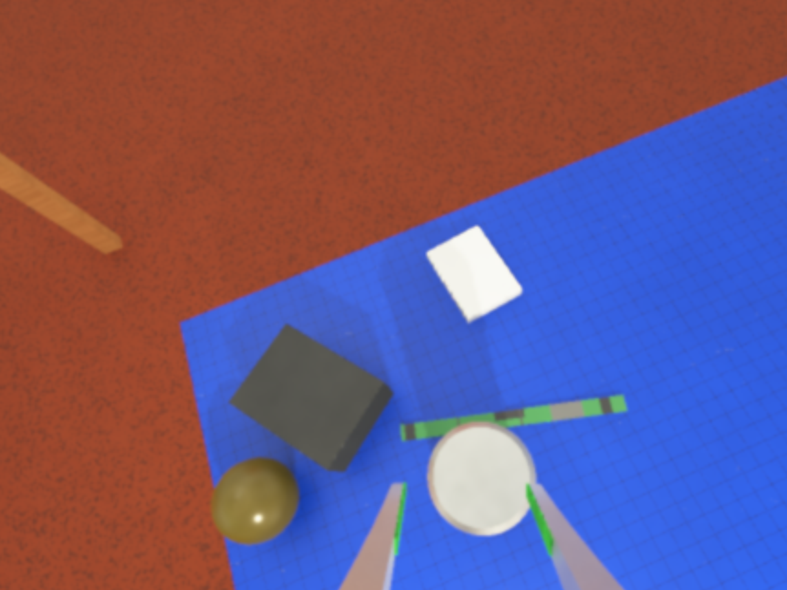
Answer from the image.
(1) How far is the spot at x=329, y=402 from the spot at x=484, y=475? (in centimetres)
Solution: 15.5
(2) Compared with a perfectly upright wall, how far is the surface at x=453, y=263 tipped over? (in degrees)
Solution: 90
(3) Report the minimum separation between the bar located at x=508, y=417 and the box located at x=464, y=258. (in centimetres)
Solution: 8.9
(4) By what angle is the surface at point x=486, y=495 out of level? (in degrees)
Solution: 0
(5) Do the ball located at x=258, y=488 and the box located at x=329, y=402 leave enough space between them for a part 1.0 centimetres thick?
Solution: yes
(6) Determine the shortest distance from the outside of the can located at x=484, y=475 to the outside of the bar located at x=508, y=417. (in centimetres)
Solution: 0.8
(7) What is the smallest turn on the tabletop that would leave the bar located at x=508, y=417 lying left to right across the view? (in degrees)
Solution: 5
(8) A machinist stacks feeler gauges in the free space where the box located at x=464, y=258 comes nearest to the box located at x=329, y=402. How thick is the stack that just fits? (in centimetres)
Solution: 9.8
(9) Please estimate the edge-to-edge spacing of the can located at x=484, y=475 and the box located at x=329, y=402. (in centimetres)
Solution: 7.2
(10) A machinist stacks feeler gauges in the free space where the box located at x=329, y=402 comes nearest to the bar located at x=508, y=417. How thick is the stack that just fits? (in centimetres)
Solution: 2.1
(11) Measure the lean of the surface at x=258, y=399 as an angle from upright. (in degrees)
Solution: 90
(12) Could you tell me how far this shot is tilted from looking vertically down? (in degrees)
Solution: 26
